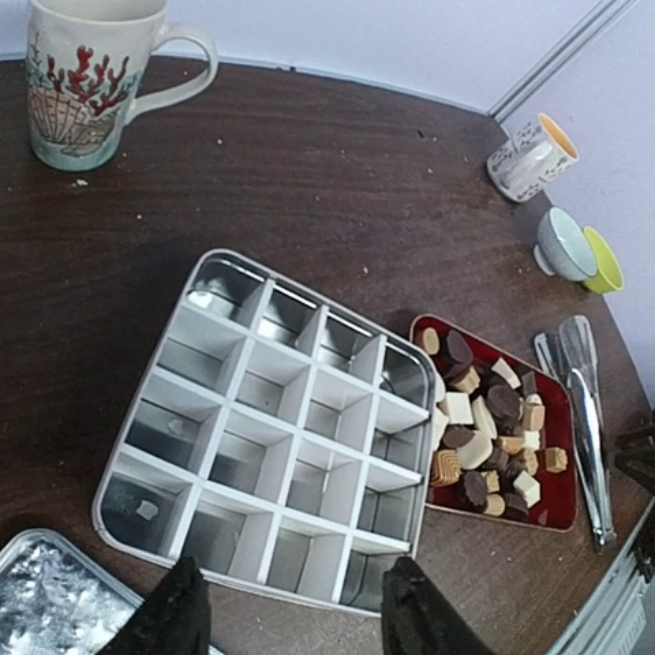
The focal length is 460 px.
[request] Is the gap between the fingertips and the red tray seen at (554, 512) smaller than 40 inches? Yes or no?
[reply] Yes
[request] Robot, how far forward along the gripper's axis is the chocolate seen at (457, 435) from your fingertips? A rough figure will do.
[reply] About 9 inches
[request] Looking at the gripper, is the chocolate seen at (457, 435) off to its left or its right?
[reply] Right
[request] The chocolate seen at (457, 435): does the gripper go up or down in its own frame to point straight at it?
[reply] Down
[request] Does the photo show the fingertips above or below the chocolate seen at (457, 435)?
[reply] Below
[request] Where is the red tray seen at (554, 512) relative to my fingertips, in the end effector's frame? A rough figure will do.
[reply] Right: 10 inches, down: 9 inches and forward: 9 inches
